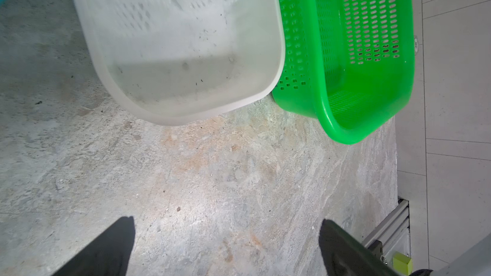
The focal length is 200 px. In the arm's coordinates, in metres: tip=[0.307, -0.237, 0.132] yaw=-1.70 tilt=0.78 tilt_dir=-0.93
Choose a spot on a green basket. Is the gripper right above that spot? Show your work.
Green basket: pixel (347, 78)
Going straight down, the gripper lands at: (158, 170)
Offset right in the image: about 0.336 m
Offset up in the image: about 0.115 m
Image right, in the arm's axes = (cos(yaw), sin(yaw)) = (cos(-1.70), sin(-1.70)) = (-0.129, -0.992)
Image up, in the arm's axes = (-sin(yaw), cos(yaw)) = (0.992, -0.129)
Move = offset right * image right + offset up * image up = 0.336 * (-0.129, -0.992) + 0.115 * (0.992, -0.129) = (0.071, -0.348) m
Target = tip + move = (0.307, -0.237) + (0.071, -0.348) = (0.378, -0.585) m
Length of the move = sqrt(0.071^2 + (-0.348)^2) = 0.355 m
Lined up (within 0.02 m)? 0.355 >= 0.02, so no
